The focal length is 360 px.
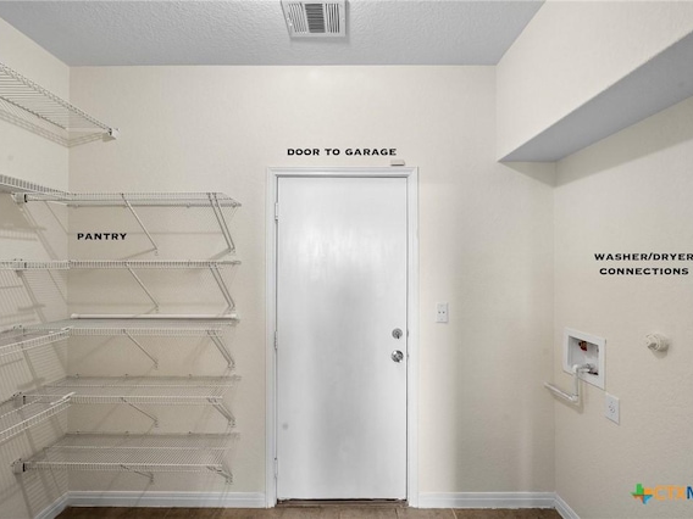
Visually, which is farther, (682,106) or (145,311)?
(145,311)

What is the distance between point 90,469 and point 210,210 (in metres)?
1.63

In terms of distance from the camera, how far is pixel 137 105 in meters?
2.14

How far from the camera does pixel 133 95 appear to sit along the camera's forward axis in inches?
84.2

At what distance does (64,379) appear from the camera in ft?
6.96

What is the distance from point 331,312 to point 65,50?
6.79 ft

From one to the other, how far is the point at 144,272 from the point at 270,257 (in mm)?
743

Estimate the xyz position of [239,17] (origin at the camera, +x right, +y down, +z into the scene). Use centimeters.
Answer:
(-51, -116, 175)

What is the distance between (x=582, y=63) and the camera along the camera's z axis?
1389mm

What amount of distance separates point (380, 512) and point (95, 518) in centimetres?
159

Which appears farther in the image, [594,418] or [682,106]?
[594,418]

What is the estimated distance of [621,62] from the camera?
3.90 feet

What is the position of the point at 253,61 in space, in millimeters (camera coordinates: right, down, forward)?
(-539, -1142, 2092)

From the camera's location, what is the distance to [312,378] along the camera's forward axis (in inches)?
83.9

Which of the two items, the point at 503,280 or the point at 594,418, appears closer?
the point at 594,418

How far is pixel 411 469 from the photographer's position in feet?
6.91

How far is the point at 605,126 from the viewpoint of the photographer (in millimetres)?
1588

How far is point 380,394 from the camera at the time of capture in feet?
6.99

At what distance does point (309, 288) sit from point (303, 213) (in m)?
0.44

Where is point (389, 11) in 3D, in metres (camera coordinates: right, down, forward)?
(0.20, -1.16, 1.69)

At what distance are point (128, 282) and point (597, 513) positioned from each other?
9.05 feet
